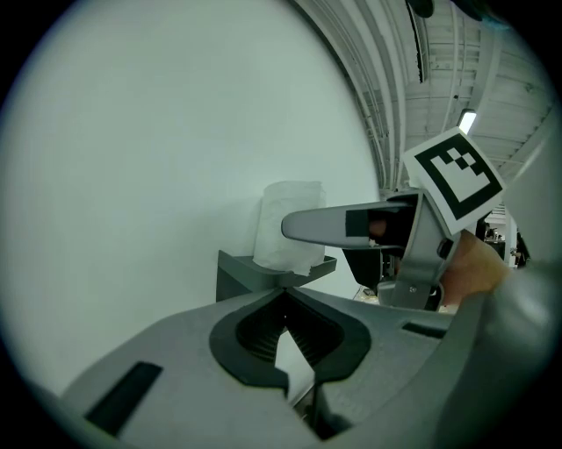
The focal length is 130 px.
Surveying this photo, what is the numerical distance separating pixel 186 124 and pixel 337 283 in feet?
2.203

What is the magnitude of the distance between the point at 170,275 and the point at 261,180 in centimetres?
17.7

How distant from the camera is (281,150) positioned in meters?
0.232

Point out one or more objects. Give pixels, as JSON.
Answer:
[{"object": "roll", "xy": [277, 221]}]

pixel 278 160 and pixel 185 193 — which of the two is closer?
pixel 185 193

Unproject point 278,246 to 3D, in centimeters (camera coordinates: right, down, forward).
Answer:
(-0.3, 2.3, 12.9)

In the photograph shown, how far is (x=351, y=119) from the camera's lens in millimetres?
740

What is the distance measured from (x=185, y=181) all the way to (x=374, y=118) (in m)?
2.097

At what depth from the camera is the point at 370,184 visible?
127.2cm

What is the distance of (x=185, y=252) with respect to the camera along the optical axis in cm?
12.7

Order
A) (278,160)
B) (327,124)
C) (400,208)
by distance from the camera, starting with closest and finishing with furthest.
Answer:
(400,208), (278,160), (327,124)

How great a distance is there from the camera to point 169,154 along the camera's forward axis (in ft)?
0.347

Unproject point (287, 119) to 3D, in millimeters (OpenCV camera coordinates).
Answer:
(12, -223, 240)

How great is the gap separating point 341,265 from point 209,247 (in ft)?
1.813

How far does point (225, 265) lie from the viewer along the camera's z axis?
0.141 meters

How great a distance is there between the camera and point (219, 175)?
0.152 m

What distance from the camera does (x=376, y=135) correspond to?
1.329m

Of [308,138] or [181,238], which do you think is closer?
[181,238]
